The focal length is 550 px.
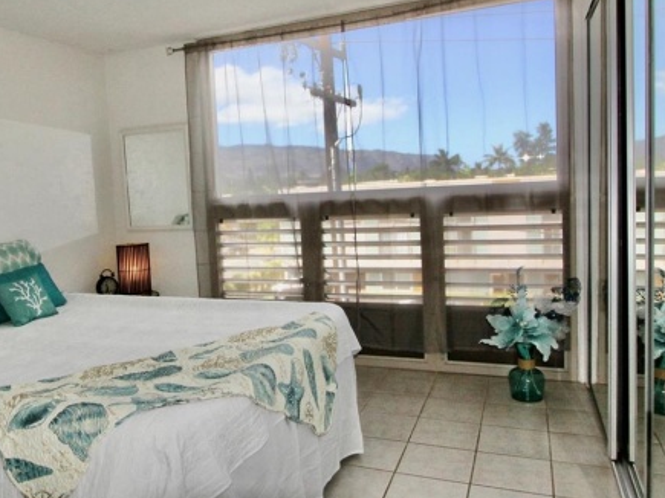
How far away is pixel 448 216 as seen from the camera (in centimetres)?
388

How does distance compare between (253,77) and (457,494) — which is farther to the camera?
(253,77)

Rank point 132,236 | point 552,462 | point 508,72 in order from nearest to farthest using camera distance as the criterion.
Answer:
point 552,462, point 508,72, point 132,236

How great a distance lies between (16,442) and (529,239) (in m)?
3.16

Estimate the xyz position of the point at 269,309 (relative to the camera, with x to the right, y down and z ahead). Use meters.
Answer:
(-0.35, 0.32, 3.02)

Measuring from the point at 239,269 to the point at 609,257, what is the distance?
8.79 ft

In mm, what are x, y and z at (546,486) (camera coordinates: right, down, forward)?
(890, 1006, 2585)

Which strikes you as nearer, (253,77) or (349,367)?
(349,367)

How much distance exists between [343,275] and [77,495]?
2.82 meters

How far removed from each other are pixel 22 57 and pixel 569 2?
3715 mm

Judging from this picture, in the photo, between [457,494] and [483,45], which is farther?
[483,45]

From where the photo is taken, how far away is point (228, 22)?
12.9ft

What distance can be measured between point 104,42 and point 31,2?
1.03 m

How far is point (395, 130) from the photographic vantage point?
3.88 metres

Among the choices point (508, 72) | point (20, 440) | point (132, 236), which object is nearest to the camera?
point (20, 440)

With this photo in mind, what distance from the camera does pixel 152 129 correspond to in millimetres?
4524

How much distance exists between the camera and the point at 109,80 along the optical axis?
15.1 ft

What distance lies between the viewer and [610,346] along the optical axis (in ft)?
8.73

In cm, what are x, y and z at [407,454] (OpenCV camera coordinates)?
(35, 100, 287)

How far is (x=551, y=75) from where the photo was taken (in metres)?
3.58

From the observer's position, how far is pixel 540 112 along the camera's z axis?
11.9 feet

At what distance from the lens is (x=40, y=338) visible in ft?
8.79

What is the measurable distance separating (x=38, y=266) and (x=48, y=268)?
0.60 metres
